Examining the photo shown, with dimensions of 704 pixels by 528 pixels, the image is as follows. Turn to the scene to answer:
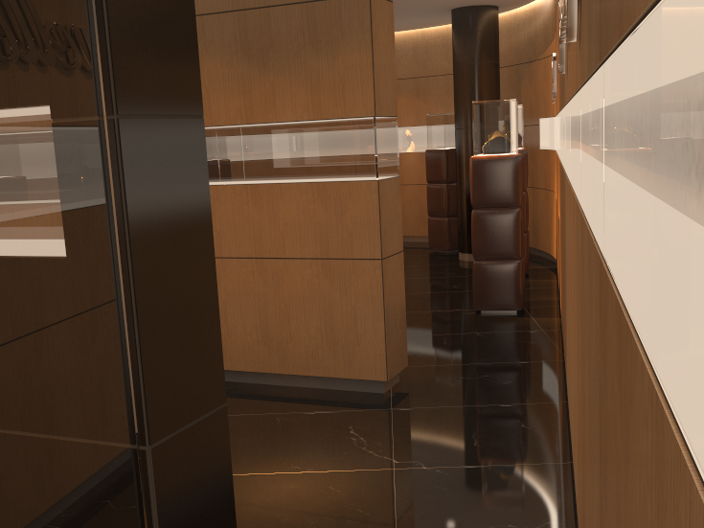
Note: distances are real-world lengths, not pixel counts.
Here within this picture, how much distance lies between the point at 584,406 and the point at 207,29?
409cm

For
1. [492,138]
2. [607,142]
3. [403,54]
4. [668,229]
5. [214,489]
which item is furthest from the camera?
[403,54]

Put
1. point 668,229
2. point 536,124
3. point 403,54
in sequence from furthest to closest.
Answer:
point 403,54 > point 536,124 > point 668,229

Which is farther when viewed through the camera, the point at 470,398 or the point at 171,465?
the point at 470,398

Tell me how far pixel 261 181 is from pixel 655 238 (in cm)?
502

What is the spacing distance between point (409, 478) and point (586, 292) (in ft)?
6.90

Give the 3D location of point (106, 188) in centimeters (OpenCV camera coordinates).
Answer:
(-62, -19, 215)

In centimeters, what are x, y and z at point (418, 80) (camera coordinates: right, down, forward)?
(103, -286, 1337)

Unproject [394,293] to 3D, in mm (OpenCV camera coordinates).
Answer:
(286, 203, 5770)

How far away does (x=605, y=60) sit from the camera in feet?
5.56

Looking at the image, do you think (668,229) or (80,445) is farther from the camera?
(80,445)

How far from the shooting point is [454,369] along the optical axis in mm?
6277

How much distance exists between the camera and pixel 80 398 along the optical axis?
2005 millimetres

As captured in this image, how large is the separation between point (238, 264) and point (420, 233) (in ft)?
26.2

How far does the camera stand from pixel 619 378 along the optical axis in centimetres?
138

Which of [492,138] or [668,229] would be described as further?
[492,138]

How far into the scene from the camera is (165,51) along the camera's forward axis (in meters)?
2.33

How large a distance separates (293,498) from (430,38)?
10.2 metres

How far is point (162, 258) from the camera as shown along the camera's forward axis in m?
2.33

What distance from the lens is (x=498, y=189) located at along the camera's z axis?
789 cm

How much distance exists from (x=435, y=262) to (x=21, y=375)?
9.99m

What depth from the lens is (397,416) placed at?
529cm

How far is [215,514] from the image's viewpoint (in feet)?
8.48
